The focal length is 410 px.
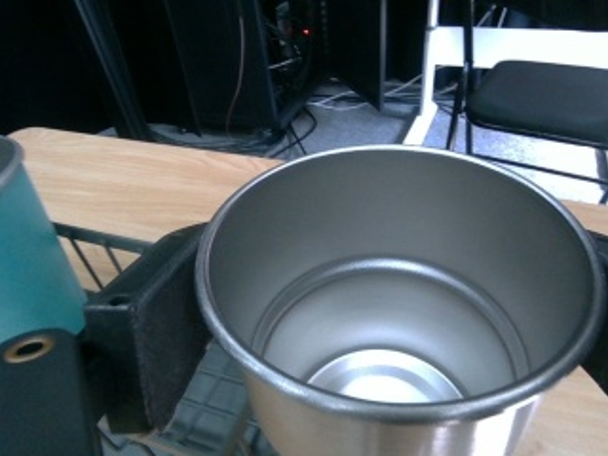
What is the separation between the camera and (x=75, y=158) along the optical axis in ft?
1.822

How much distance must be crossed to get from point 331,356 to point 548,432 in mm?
180

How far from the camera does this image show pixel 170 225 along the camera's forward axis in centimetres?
42.1

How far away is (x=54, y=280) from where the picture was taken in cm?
23.5

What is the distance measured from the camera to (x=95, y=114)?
60.74 inches

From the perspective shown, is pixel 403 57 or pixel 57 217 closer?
pixel 57 217

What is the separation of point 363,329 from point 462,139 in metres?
1.682

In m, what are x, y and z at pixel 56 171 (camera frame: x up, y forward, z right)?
(0.069, 0.531, -0.302)

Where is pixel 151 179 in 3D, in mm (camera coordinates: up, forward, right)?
(56, 493, -175)

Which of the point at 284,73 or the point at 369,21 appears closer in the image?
the point at 369,21

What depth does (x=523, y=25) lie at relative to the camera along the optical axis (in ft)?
5.339

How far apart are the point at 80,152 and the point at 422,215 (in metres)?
0.566

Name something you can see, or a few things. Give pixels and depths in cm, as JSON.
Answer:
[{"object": "cup", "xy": [399, 314], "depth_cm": 12.8}]

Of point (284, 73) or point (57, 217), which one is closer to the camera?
point (57, 217)

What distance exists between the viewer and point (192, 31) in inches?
58.09

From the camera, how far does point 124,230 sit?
0.422 meters

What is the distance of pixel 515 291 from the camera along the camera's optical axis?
9.7 cm

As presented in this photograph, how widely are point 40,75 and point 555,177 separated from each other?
5.631 ft
